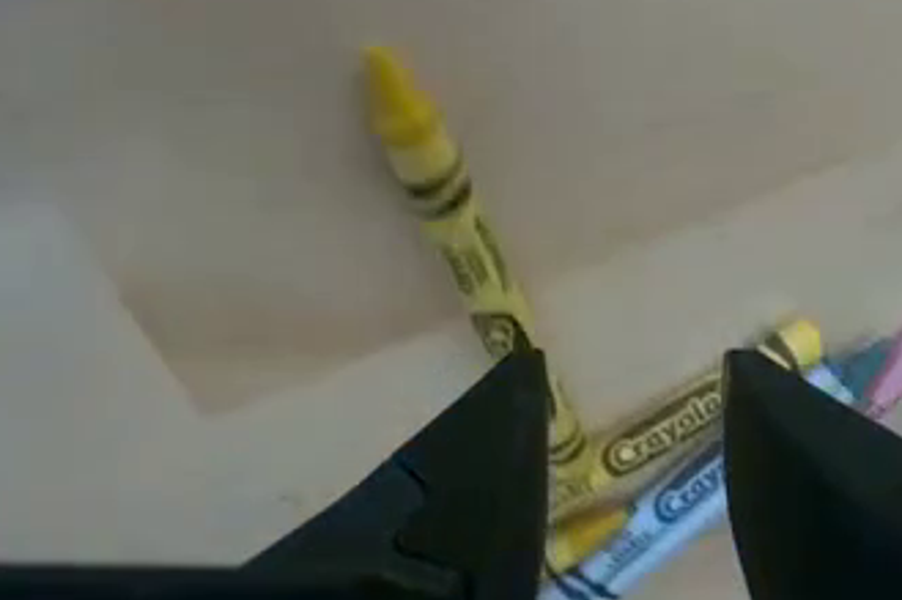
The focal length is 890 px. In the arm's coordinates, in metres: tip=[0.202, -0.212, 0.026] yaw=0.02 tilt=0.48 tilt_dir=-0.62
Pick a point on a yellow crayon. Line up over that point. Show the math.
Yellow crayon: pixel (407, 124)
Spot straight below the gripper: (531, 226)
Error right in the picture ≈ -0.018 m
Error up in the picture ≈ 0.023 m
Picture right, in the arm's axes = (cos(yaw), sin(yaw)) = (cos(0.02), sin(0.02)) = (1.000, 0.020)
Picture up, in the arm's axes = (-sin(yaw), cos(yaw)) = (-0.020, 1.000)
Move = error right * picture right + error up * picture up = -0.018 * (1.000, 0.020) + 0.023 * (-0.020, 1.000) = (-0.018, 0.023) m
New position = tip + move = (0.202, -0.212) + (-0.018, 0.023) = (0.184, -0.189) m
Length of the move = sqrt((-0.018)^2 + 0.023^2) = 0.029 m
Lined up already (within 0.02 m)? 0.029 >= 0.02, so no
